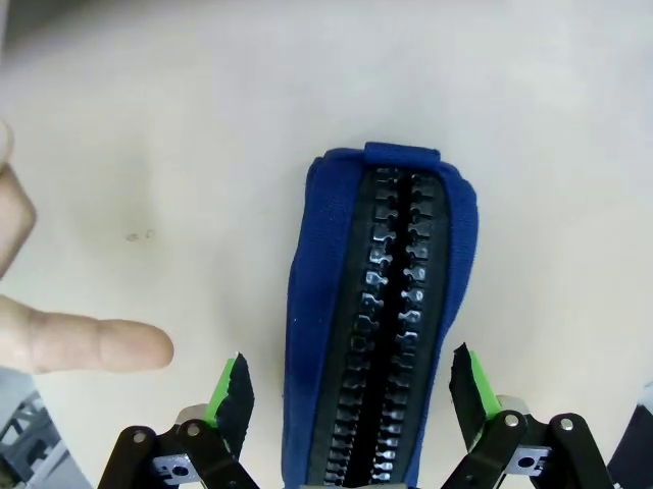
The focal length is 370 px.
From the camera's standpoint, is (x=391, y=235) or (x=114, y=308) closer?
(x=391, y=235)

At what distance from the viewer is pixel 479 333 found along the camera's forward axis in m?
0.23

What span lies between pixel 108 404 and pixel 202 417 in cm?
23.1

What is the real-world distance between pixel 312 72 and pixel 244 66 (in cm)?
3.9

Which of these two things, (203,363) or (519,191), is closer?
(519,191)

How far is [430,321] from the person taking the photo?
12.4 centimetres

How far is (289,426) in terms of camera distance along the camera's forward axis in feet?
0.49

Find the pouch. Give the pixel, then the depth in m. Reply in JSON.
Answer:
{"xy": [378, 305], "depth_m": 0.125}

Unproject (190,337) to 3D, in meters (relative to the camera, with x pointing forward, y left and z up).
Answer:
(0.237, 0.093, -0.060)

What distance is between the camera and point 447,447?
10.36 inches

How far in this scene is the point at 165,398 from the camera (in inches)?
9.97

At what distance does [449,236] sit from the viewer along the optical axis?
0.13 meters

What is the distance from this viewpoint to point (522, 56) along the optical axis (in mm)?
181

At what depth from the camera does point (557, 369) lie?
0.24 meters

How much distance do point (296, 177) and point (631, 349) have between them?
1.026 ft

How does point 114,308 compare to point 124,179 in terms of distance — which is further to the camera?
point 114,308

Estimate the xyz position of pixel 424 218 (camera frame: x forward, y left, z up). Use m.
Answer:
(0.127, -0.034, 0.011)

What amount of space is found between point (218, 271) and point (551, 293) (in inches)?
8.79
